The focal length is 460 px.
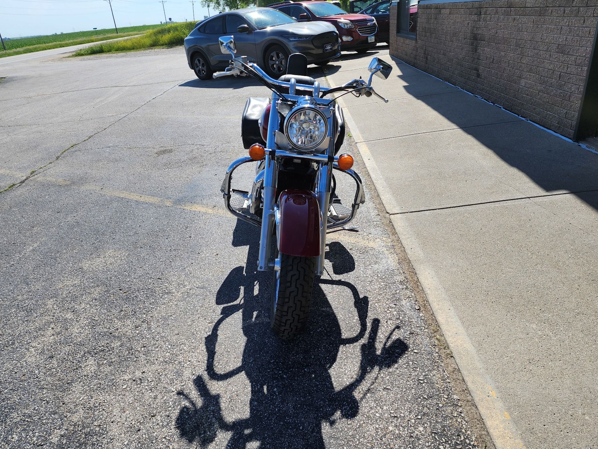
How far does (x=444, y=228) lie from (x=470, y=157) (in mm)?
1874

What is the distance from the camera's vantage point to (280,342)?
305 cm

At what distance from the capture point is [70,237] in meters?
4.76

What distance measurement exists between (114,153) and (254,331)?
17.9ft

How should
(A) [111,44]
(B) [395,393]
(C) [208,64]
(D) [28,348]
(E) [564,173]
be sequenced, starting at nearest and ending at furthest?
(B) [395,393]
(D) [28,348]
(E) [564,173]
(C) [208,64]
(A) [111,44]

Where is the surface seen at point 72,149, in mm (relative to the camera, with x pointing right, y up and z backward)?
(-3890, 1290, -7903)

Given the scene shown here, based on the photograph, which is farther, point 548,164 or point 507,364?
point 548,164

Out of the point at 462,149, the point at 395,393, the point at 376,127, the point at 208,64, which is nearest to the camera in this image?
the point at 395,393

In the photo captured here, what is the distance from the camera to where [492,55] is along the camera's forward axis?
7.56 metres

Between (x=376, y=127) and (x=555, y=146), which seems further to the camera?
(x=376, y=127)

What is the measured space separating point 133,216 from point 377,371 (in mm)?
3425

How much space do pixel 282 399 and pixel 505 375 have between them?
4.10 feet

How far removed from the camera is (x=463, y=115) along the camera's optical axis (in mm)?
7306

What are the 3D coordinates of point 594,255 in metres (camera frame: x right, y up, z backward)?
(2.23, -0.23, -3.49)

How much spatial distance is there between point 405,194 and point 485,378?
2.66 m

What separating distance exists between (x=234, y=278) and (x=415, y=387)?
1766 millimetres

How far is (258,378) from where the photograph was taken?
2.75m

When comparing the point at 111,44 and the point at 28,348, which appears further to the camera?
the point at 111,44

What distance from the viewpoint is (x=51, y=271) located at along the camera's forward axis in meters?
4.14

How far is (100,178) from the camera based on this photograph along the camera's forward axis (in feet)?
21.0

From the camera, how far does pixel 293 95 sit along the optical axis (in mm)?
3029

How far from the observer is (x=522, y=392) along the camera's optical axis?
2.46m

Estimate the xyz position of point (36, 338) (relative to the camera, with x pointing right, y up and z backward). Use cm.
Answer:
(-186, -81, -326)
